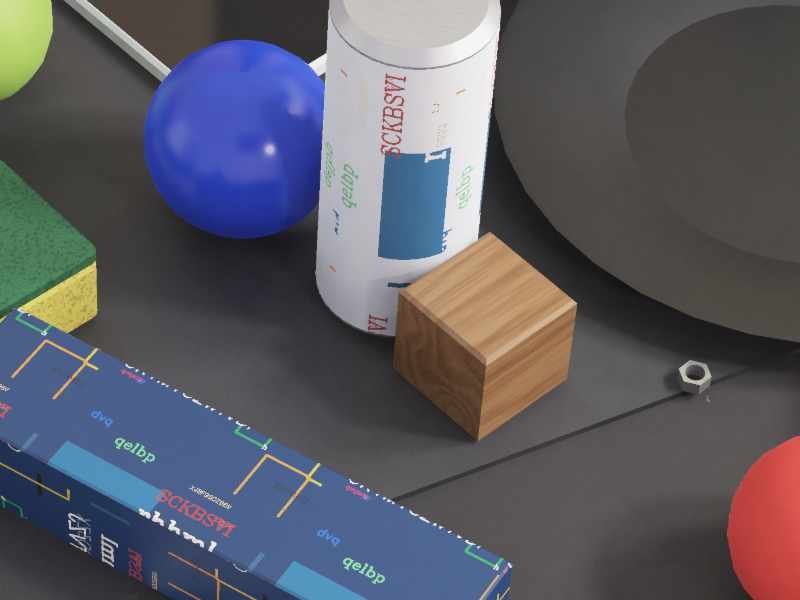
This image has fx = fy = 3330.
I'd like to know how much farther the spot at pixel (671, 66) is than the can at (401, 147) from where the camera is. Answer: 6.3 inches.
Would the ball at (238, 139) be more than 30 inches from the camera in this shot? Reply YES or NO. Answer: YES.
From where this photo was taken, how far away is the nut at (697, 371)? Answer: 43.5 inches.
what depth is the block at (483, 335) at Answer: 41.7 inches.
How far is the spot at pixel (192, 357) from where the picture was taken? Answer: 43.3 inches.
